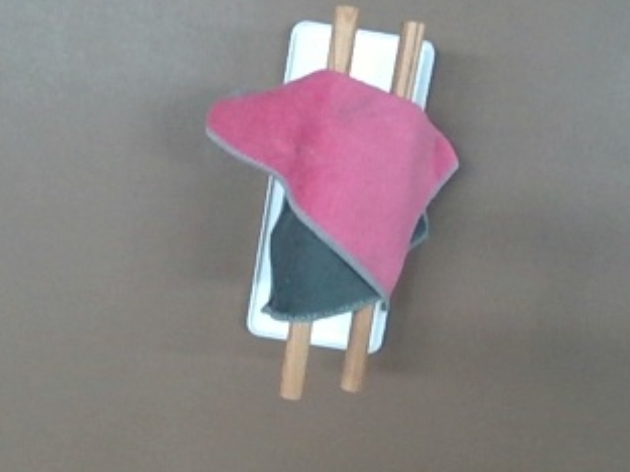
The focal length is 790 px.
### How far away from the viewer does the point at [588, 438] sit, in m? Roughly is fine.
Approx. 0.63 m

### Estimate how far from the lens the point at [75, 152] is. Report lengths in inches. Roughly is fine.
Approx. 23 in

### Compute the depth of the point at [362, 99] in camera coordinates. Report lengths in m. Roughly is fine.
Approx. 0.46 m

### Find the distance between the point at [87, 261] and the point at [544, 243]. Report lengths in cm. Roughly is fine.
Approx. 35 cm

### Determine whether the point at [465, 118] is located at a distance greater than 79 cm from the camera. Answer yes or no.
No

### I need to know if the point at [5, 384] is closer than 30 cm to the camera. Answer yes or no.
No

